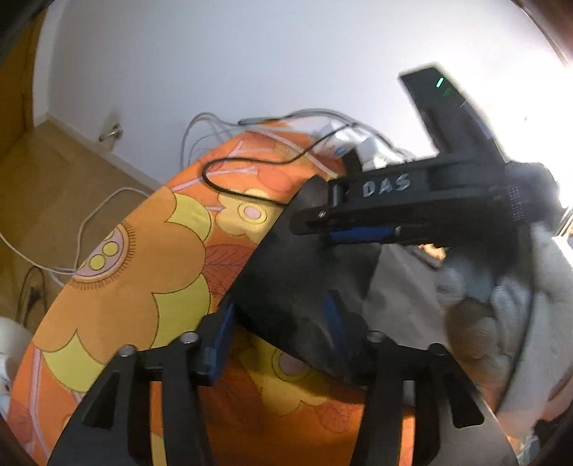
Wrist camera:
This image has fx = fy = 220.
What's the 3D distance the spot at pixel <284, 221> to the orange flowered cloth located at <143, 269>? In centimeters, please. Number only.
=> 11.2
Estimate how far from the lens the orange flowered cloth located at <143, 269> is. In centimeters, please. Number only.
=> 11.3
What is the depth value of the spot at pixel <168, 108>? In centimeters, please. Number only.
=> 39.0
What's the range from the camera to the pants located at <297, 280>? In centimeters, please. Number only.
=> 14.9
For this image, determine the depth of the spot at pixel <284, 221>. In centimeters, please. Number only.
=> 17.9
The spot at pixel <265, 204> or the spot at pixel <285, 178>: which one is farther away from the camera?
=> spot at pixel <285, 178>
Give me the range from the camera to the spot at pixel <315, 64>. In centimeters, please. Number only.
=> 29.1
